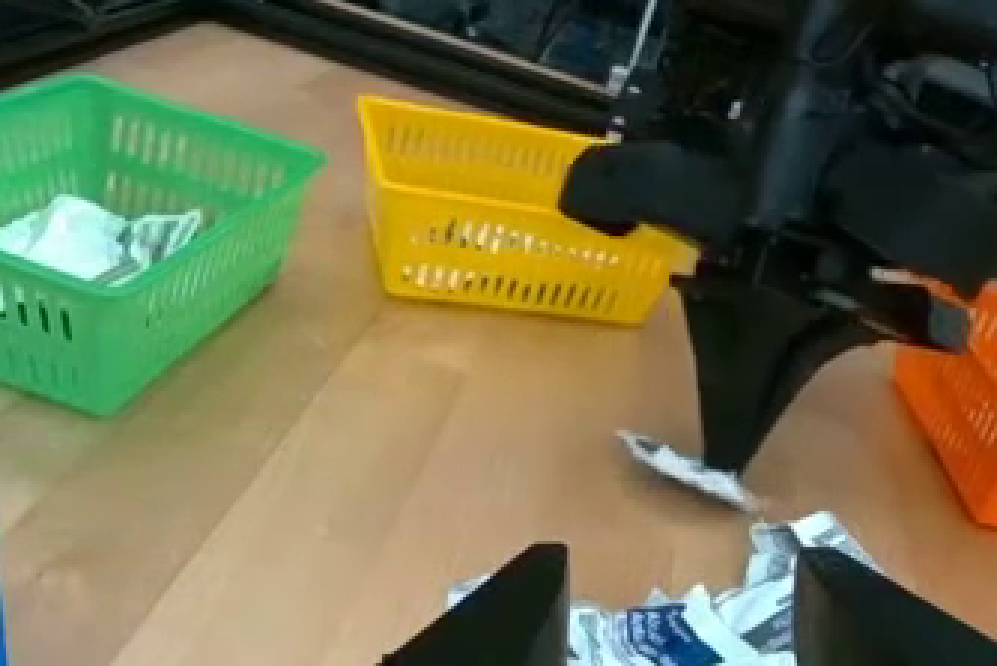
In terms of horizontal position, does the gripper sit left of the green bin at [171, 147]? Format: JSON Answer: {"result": false}
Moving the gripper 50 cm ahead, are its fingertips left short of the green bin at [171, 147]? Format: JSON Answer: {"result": false}
